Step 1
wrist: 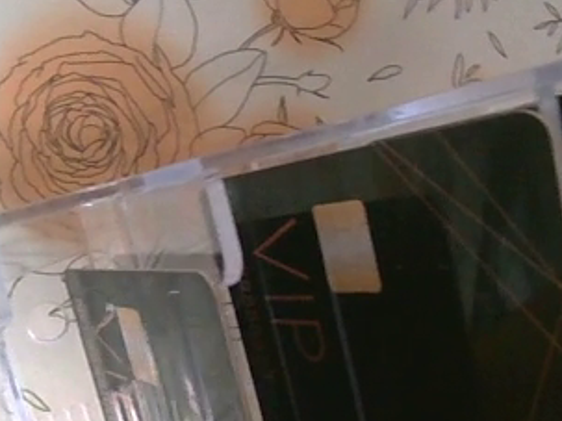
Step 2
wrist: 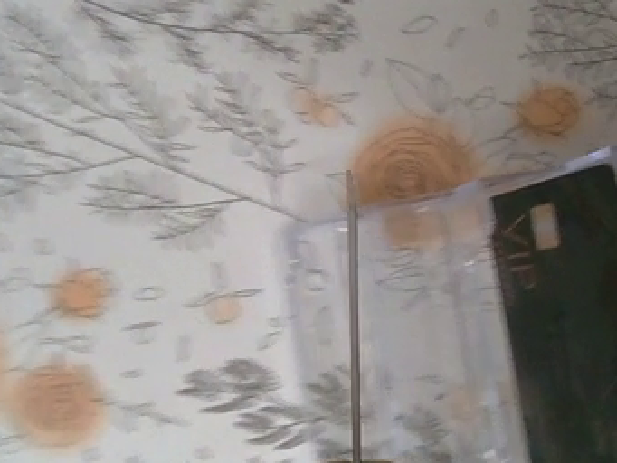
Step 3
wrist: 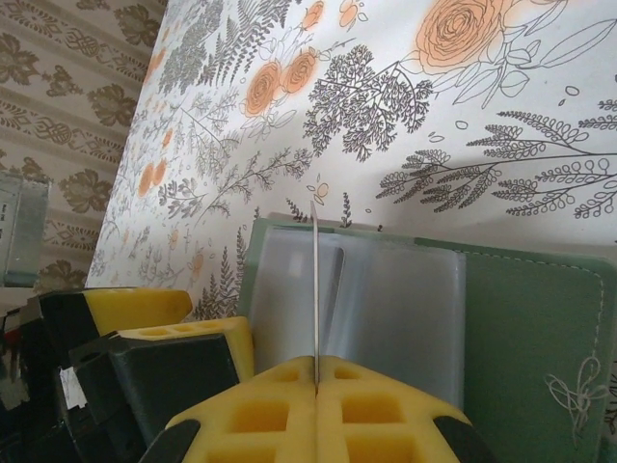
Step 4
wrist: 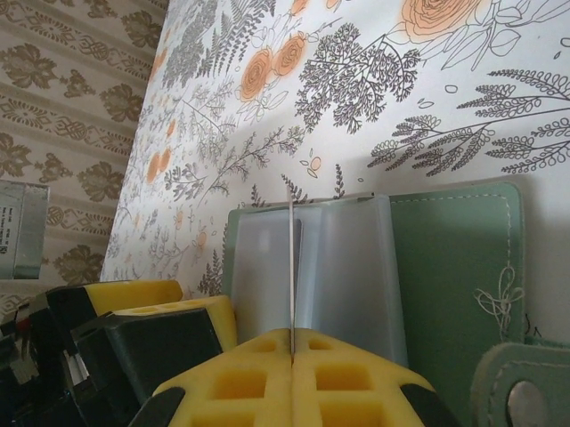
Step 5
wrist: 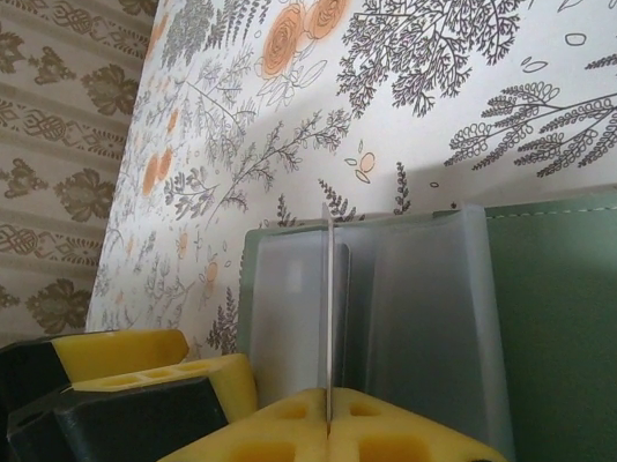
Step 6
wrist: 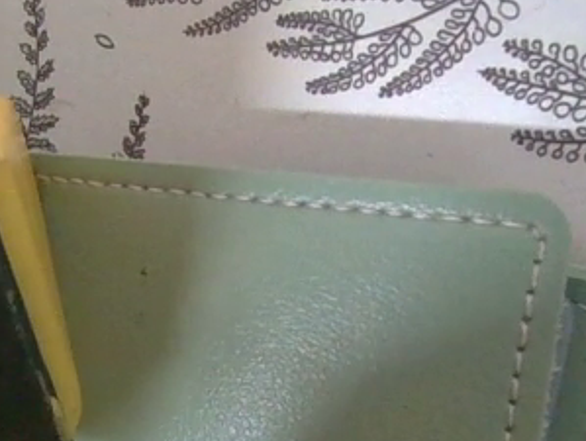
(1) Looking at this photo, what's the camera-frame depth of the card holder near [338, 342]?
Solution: 0.085m
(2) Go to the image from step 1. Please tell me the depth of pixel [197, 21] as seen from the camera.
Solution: 0.153m
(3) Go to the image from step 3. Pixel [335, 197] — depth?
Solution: 0.178m
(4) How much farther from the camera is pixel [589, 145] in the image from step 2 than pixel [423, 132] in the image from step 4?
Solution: 0.113m
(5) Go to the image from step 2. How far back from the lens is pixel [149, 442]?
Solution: 0.241m
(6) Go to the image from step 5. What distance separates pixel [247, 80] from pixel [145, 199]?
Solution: 0.184m
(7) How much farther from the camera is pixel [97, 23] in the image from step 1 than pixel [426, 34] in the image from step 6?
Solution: 0.053m
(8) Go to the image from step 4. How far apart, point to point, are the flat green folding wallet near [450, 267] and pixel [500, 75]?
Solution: 0.066m
